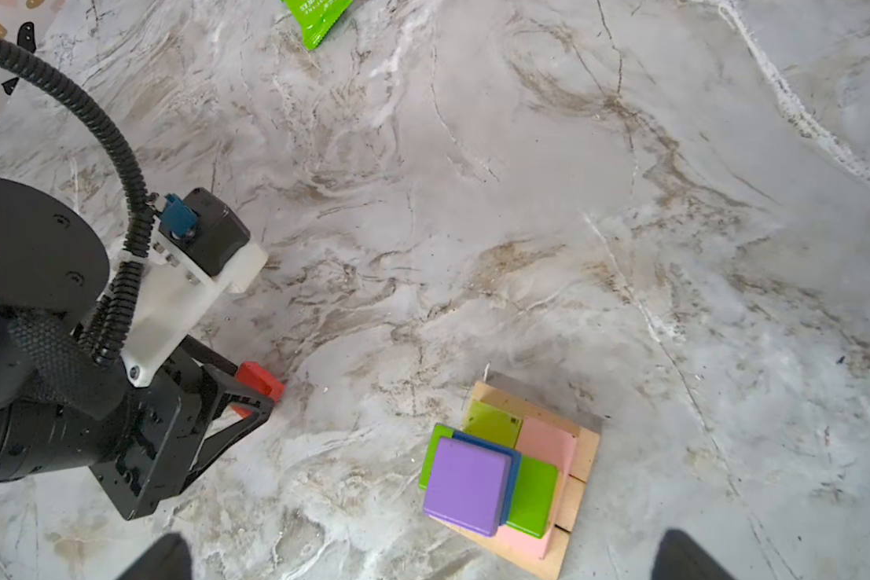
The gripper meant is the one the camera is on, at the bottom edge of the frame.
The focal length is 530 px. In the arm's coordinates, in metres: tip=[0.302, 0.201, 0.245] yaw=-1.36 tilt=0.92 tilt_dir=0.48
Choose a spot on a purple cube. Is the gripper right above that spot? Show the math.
Purple cube: at (468, 485)
Spot straight below the gripper: (536, 523)
Error right in the picture ≈ -0.022 m
Error up in the picture ≈ 0.014 m
Picture right, in the arm's axes = (cos(yaw), sin(yaw)) = (cos(-1.36), sin(-1.36)) = (0.209, -0.978)
Picture up, in the arm's axes = (-sin(yaw), cos(yaw)) = (0.978, 0.209)
Move = error right × picture right + error up × picture up = -0.022 × (0.209, -0.978) + 0.014 × (0.978, 0.209) = (0.009, 0.024) m
Target = tip + move = (0.302, 0.201) + (0.009, 0.024) = (0.311, 0.225) m
Distance to move = √(0.009² + 0.024²) = 0.026 m
Lined up (within 0.02 m)? 0.026 ≥ 0.02, so no
